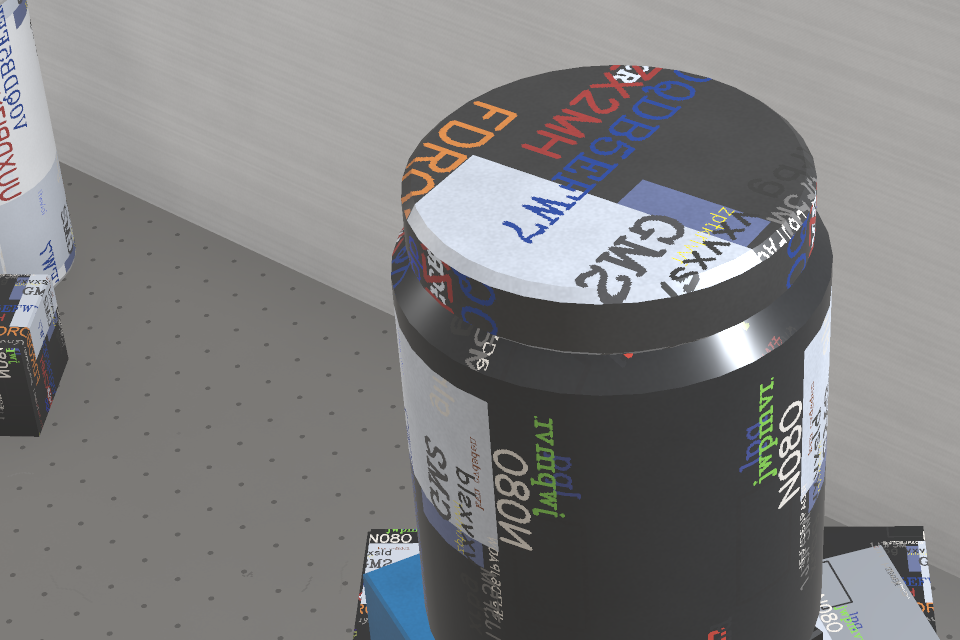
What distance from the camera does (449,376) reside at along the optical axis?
0.452 m

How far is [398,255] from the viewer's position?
0.473 metres

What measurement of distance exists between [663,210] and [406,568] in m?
0.174

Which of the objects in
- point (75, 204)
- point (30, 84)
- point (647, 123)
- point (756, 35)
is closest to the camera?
point (647, 123)

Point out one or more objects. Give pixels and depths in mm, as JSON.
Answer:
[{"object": "jar", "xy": [615, 362], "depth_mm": 438}]

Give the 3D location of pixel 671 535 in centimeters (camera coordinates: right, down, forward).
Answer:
(3.6, 4.1, 45.9)

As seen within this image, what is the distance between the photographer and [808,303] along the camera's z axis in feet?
1.487

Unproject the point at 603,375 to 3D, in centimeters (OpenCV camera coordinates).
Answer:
(2.2, 1.0, 43.8)

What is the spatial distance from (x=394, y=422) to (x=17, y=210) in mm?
152

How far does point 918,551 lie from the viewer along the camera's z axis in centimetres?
65.1

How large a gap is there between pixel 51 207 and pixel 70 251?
0.025 meters

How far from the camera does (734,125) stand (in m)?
0.468

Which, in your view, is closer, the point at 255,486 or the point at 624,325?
the point at 624,325

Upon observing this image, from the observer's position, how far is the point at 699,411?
443mm

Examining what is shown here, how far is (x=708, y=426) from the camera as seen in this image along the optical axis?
44.6 centimetres

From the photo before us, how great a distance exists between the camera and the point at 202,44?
2.732ft

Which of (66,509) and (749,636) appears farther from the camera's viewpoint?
(66,509)

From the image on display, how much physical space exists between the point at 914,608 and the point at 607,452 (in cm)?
18.9
